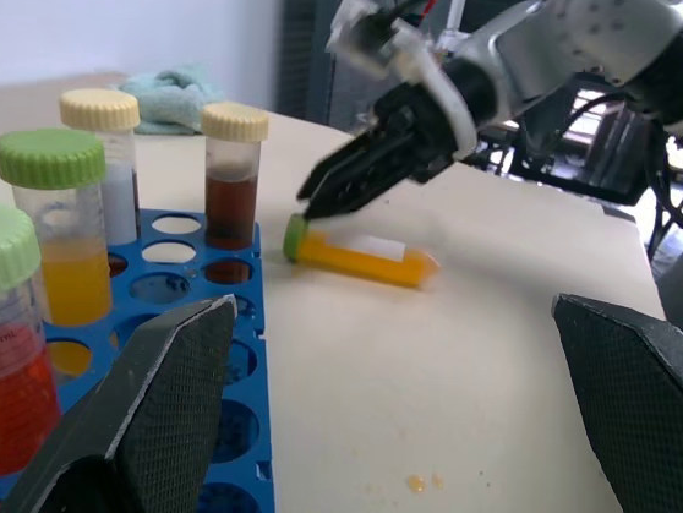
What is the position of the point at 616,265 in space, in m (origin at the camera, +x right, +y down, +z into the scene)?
(0.254, 0.008, 0.436)

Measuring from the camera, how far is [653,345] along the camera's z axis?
69mm

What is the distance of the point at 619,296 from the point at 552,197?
227mm

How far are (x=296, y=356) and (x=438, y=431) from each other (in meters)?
0.084

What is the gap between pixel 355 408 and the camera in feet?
0.771

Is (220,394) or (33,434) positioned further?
(33,434)

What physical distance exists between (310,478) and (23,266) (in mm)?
137

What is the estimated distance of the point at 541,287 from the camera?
1.223ft

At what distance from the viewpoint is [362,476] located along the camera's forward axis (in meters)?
0.202

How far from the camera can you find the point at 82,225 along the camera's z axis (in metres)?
0.180

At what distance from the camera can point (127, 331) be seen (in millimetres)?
206

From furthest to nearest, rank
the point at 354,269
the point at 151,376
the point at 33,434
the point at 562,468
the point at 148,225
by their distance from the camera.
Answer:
the point at 354,269
the point at 148,225
the point at 562,468
the point at 33,434
the point at 151,376

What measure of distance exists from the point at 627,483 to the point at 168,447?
7.0cm

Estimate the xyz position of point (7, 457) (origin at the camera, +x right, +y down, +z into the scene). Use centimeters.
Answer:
(-9.7, 5.8, 13.7)

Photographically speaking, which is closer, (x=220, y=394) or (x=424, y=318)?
(x=220, y=394)

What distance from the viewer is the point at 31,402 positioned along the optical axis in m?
0.135

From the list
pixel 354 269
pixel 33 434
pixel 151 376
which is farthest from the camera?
pixel 354 269

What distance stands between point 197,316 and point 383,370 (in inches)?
7.61

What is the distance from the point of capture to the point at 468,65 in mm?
305

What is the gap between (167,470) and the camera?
67mm

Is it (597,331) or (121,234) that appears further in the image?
(121,234)

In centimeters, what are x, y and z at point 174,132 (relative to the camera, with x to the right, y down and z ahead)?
(-19.3, -14.3, 56.1)

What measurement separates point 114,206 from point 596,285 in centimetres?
36.1
